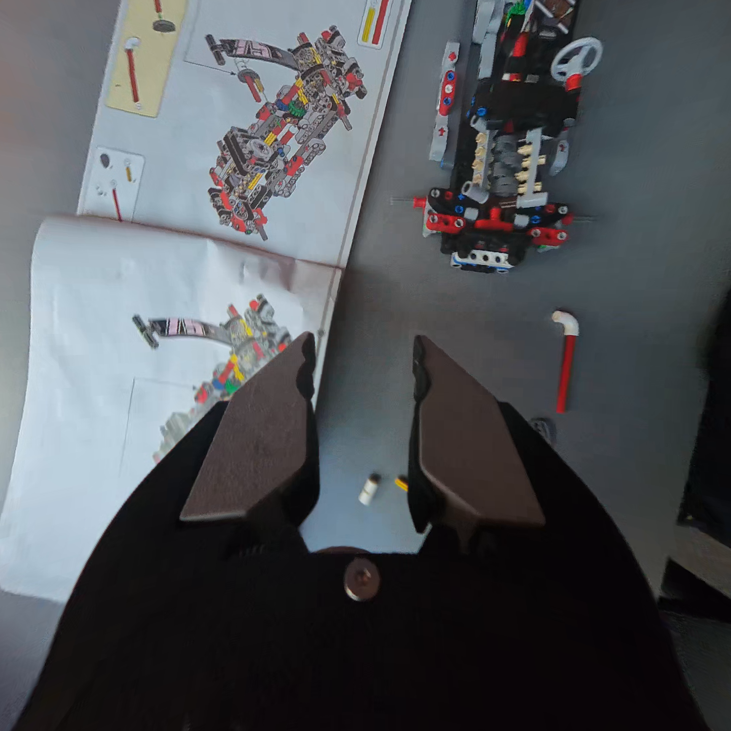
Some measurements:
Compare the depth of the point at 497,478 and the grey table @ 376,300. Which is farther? grey table @ 376,300
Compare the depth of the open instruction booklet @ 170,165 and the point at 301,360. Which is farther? open instruction booklet @ 170,165
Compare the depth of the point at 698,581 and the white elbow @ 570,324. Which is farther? point at 698,581
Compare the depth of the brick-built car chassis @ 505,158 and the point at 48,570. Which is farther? point at 48,570
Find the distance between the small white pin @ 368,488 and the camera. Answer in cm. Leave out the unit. 21.5
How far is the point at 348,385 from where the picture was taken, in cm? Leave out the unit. 22.1
